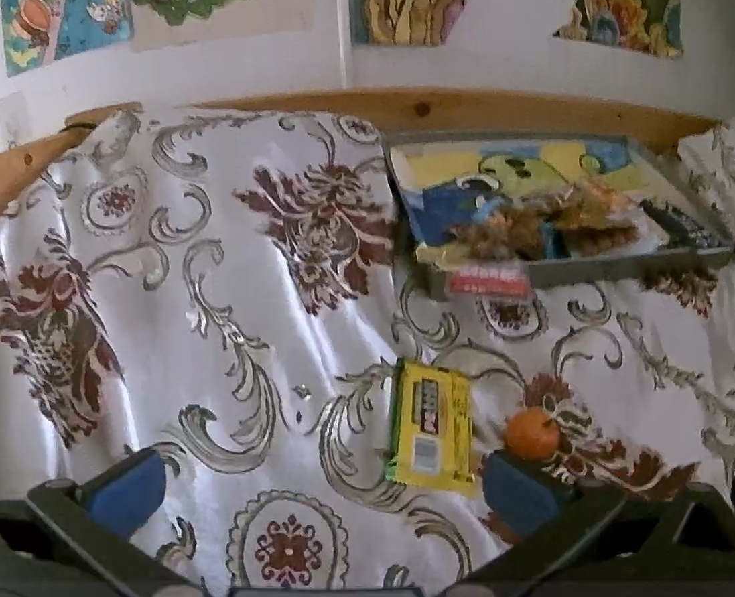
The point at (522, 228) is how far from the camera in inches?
Approx. 16.7 inches
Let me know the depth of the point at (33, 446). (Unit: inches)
Approx. 6.7 inches
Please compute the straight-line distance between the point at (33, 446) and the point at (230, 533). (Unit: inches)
Approx. 4.3 inches
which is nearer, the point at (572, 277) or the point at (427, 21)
The point at (572, 277)
